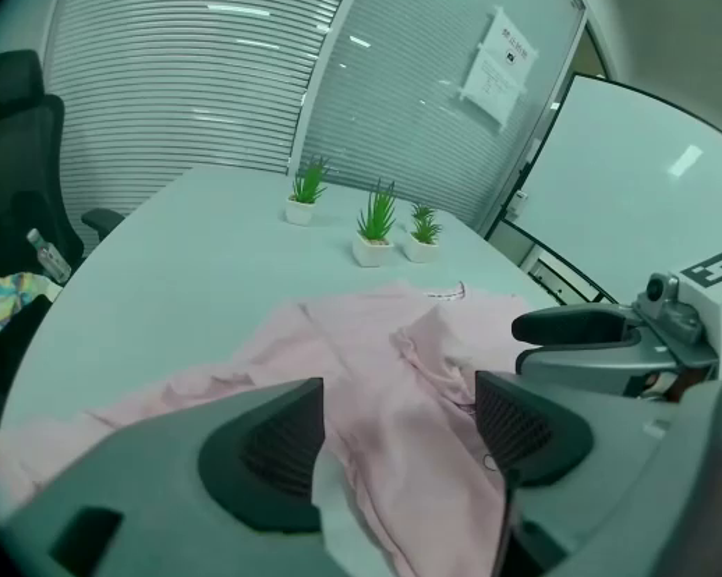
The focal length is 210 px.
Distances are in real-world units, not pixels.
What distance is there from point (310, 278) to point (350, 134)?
64.8cm

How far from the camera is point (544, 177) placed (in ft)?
2.244

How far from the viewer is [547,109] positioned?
2.101 feet

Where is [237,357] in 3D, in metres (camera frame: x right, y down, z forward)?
(-0.106, 0.059, 0.168)

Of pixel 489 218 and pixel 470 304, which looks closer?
pixel 470 304

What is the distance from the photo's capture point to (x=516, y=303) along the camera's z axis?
1.205 feet

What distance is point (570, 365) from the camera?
0.078 metres

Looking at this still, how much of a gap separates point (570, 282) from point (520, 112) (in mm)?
1716

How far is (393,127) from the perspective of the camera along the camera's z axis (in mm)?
661

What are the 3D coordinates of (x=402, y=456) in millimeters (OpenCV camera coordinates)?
(27, 132, 138)

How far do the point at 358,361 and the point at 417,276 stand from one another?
0.703 feet

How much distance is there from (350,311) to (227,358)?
135 millimetres

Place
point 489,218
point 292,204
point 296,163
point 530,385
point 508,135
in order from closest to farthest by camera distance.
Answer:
point 530,385, point 292,204, point 296,163, point 508,135, point 489,218

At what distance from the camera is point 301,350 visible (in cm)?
17.7

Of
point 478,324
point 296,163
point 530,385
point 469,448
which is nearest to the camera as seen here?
point 530,385

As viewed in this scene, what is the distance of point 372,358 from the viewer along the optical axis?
206 millimetres

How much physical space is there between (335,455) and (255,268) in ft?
0.766

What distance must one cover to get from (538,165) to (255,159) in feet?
4.014

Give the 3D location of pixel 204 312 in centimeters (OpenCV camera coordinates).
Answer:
(-16.4, 2.7, 19.9)

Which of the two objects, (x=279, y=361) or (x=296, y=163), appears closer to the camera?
(x=279, y=361)

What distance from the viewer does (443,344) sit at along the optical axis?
18.0 cm

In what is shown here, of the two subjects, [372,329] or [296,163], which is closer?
[372,329]

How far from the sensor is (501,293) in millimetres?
400
